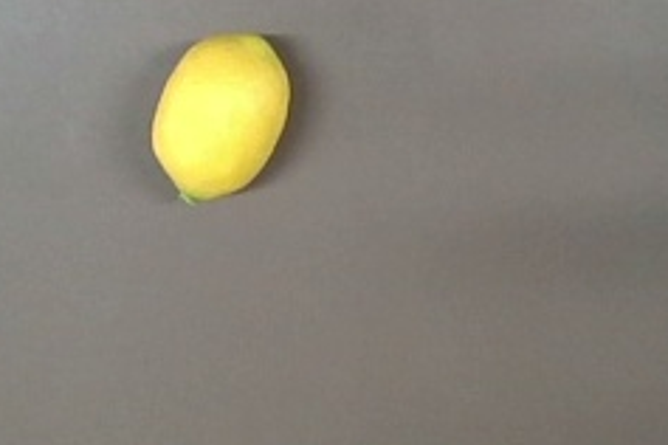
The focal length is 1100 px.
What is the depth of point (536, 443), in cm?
60.8
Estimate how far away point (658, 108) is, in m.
0.588
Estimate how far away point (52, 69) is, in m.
0.582
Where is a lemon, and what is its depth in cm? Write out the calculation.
Location: (224, 102)
Opposite edges: (221, 35), (221, 195)
Size in the image = 195 - 35 = 160 px
Real size: about 8.0 cm
Depth = focal length * real size / size in the image = 1100 * 8.0 / 160 = 55.0 cm
